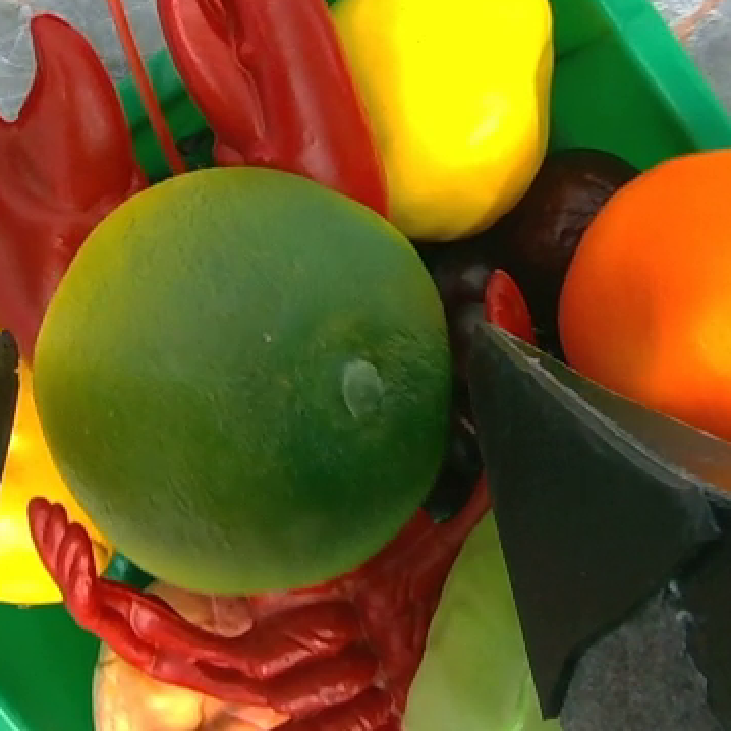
viewer distance to the cabbage ... 135 millimeters
the green tray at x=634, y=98 from gripper fingertips ... 127 millimeters
the cabbage lateral side vs the fingertips ... right
gripper lateral delta to the green lime at x=245, y=363 ... right by 1 millimeter
